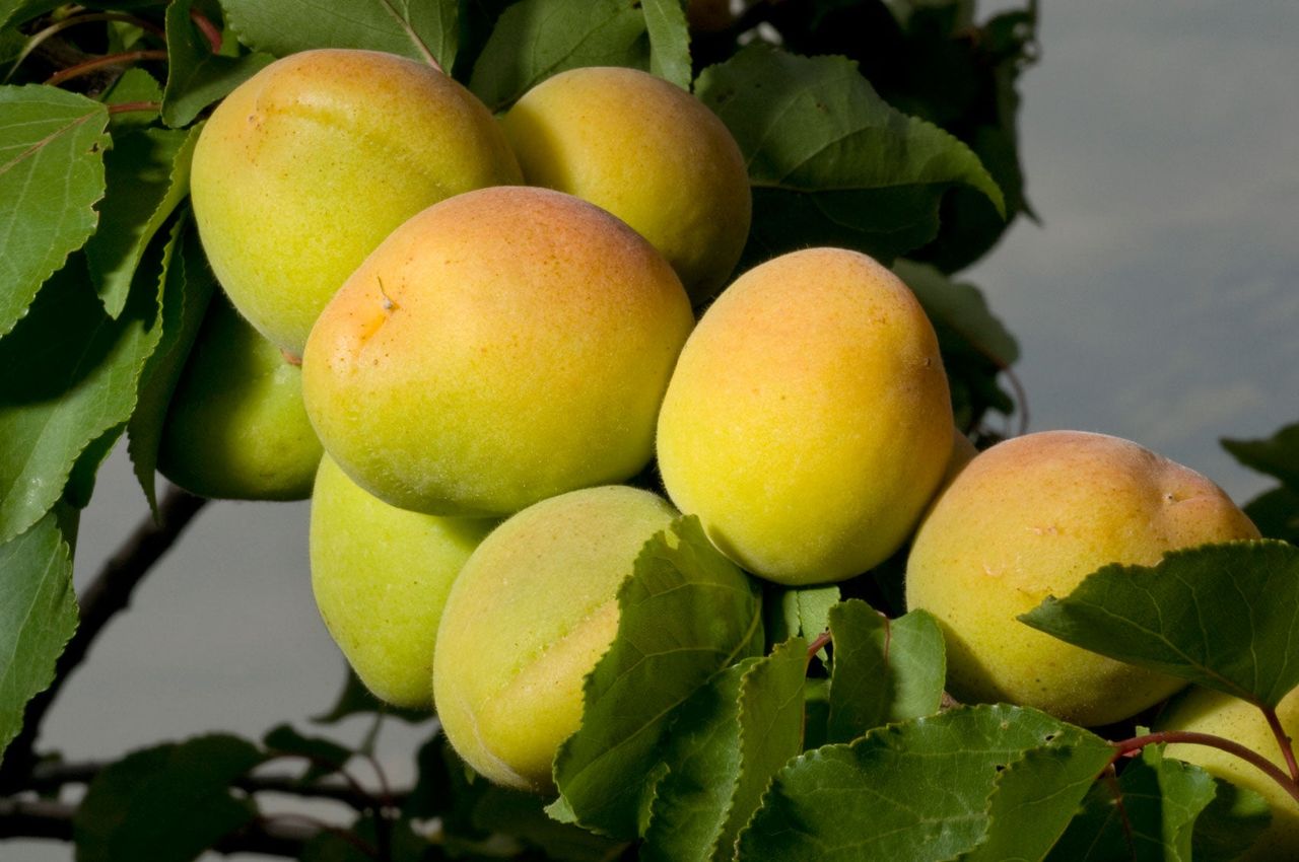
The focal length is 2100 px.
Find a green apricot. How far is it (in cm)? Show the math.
Position in the image: (537, 626)
Opposite edges: (469, 764), (607, 486)
Size in the image = √((607 − 469)² + (764 − 486)²) = 310 px
Real size ≈ 4.2 cm
Distance from the camera = focal length × real size ÷ size in the image = 2100 × 4.2 ÷ 310 = 28.5 cm
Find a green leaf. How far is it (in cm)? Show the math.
Position in the image: (655, 670)
Opposite edges: (583, 823), (714, 548)
Size in the image = √((714 − 583)² + (823 − 548)²) = 305 px
Real size ≈ 4.0 cm
Distance from the camera = focal length × real size ÷ size in the image = 2100 × 4.0 ÷ 305 = 27.5 cm
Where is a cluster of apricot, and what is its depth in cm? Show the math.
Position in the image: (590, 393)
Opposite edges: (208, 254), (1252, 533)
Size in the image = √((1252 − 208)² + (533 − 254)²) = 1081 px
Real size ≈ 15.0 cm
Distance from the camera = focal length × real size ÷ size in the image = 2100 × 15.0 ÷ 1081 = 29.1 cm
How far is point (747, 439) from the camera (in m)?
0.276
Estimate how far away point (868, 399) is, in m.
0.274
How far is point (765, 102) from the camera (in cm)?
39.0
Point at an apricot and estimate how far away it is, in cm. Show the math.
Position in the image: (497, 355)
Opposite edges: (315, 421), (681, 288)
Size in the image = √((681 − 315)² + (421 − 288)²) = 389 px
Real size ≈ 5.4 cm
Distance from the camera = focal length × real size ÷ size in the image = 2100 × 5.4 ÷ 389 = 29.2 cm
